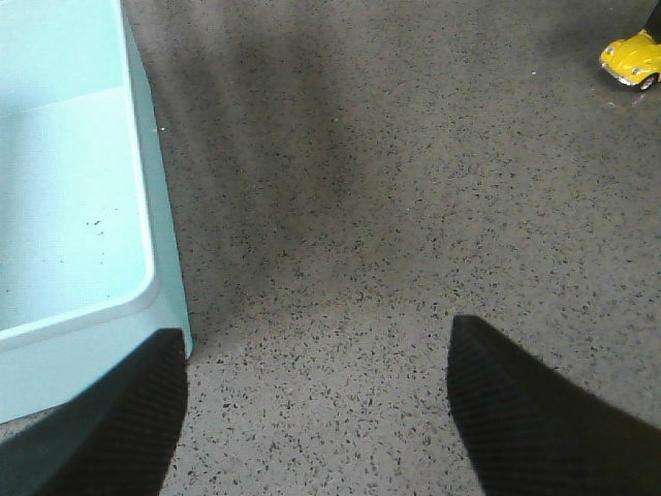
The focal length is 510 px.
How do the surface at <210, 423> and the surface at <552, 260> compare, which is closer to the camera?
The surface at <210, 423>, it seems.
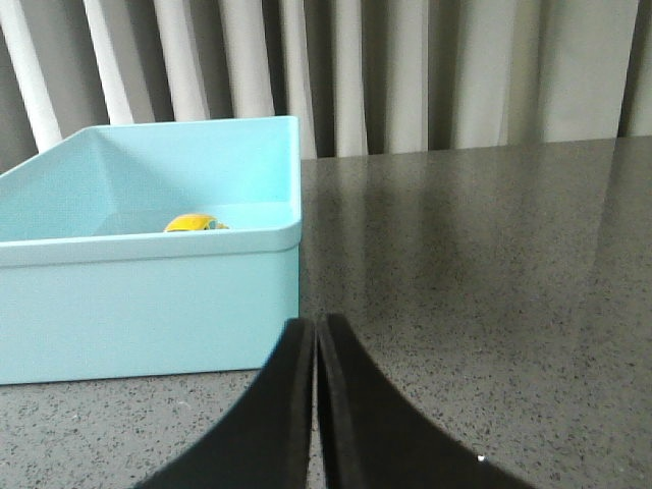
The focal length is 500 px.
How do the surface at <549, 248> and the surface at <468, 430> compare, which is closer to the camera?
The surface at <468, 430>, it seems.
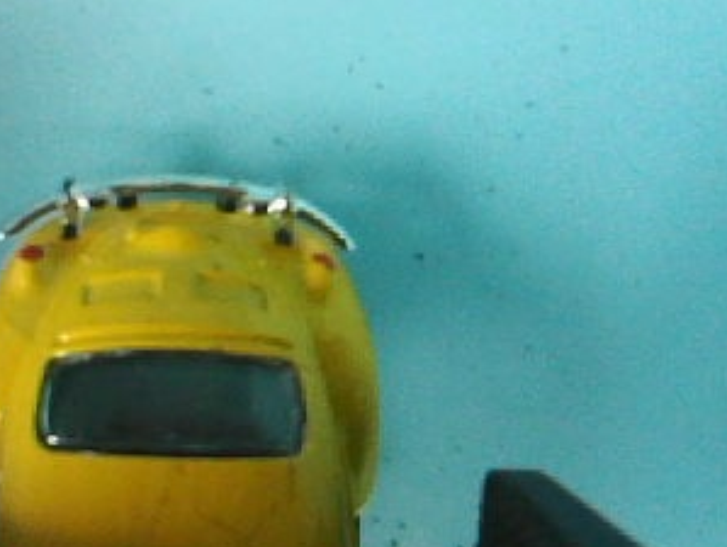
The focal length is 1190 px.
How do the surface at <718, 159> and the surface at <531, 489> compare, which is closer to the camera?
The surface at <531, 489>, it seems.
